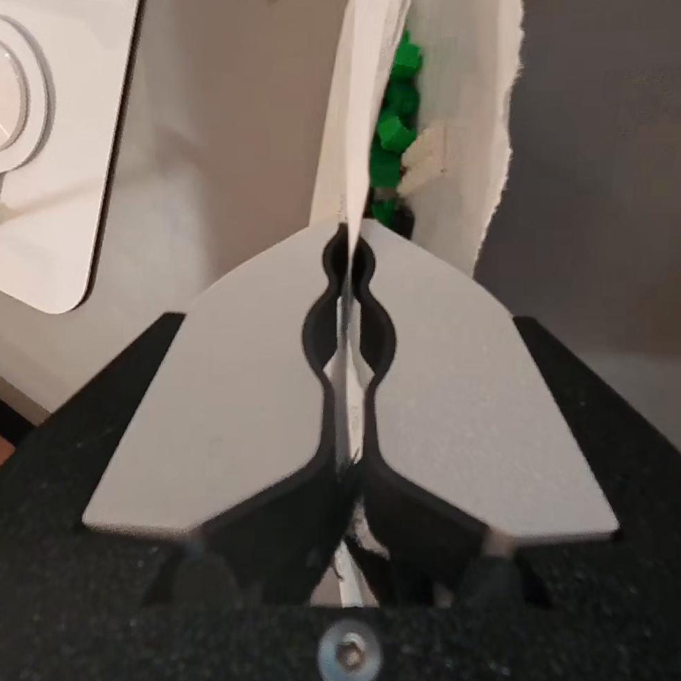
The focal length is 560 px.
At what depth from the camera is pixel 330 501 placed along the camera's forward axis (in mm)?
162

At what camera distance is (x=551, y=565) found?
6.5 centimetres

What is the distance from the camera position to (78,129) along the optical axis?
292 millimetres

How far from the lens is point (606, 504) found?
0.229ft

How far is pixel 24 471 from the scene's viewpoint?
73 millimetres

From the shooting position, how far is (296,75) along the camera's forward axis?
0.812ft
